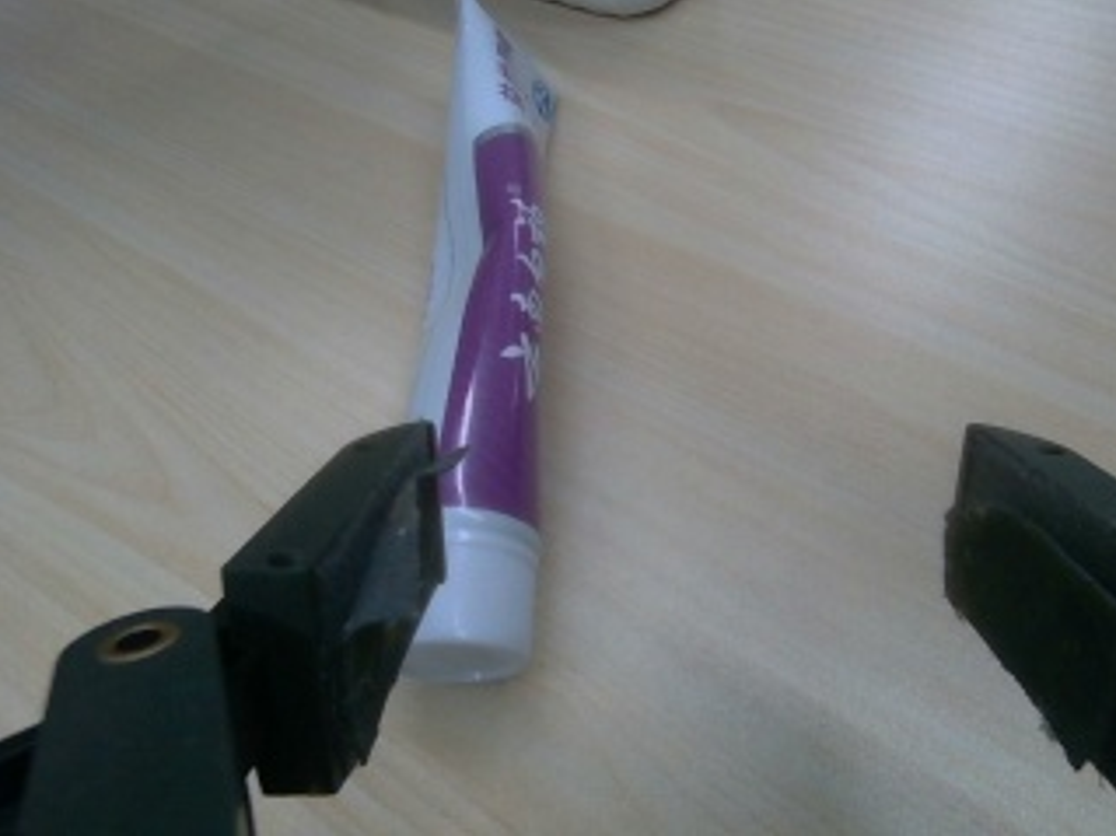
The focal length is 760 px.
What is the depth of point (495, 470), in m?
0.14
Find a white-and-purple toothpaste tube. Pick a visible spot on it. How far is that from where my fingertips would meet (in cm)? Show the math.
Where the fingertips would meet: at (685, 460), depth ≈ 11.2 cm
White-and-purple toothpaste tube: at (484, 316), depth ≈ 15.6 cm
Ahead = object depth - fingertip depth = 15.6 - 11.2 = 4.4 cm
Right of the fingertips ≈ -3.7 cm
Down from the fingertips ≈ -2.7 cm
Distance = √(ahead² + right² + down²) = √(4.4² + (-3.7)² + (-2.7)²) = 6.4 cm
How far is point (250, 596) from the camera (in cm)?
6.4
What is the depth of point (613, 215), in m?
0.22
